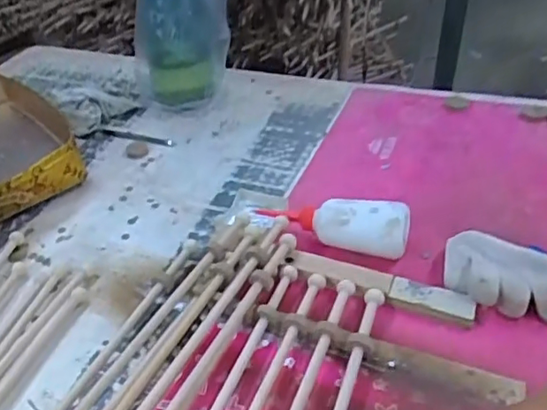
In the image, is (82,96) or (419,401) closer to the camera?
(419,401)

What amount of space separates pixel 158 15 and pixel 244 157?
0.872 feet

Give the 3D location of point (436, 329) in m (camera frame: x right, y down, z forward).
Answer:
(0.156, 0.121, 0.570)

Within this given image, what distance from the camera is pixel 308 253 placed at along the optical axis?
2.089ft

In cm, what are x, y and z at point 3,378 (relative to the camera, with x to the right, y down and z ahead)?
(-27.1, 17.5, 54.2)

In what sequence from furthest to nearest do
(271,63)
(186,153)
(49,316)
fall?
(271,63) → (186,153) → (49,316)

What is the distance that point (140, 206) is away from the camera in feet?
2.473

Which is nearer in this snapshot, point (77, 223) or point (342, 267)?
point (342, 267)

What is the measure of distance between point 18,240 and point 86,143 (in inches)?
10.63

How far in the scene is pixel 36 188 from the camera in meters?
0.738

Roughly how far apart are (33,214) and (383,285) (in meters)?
0.474

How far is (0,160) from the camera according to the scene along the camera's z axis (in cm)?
84.3

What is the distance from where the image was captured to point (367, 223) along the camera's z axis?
0.626m

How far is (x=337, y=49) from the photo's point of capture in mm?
1640

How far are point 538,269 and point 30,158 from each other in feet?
2.260

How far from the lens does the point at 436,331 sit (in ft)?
1.865

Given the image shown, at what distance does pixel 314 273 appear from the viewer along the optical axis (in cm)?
61.2

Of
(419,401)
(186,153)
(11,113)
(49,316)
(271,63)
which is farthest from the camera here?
(271,63)

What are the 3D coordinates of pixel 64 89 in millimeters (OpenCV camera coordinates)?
(-357, -198, 932)

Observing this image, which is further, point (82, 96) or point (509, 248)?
point (82, 96)

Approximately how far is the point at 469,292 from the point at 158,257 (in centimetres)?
34.4

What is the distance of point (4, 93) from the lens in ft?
3.137

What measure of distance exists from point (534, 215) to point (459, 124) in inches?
8.07
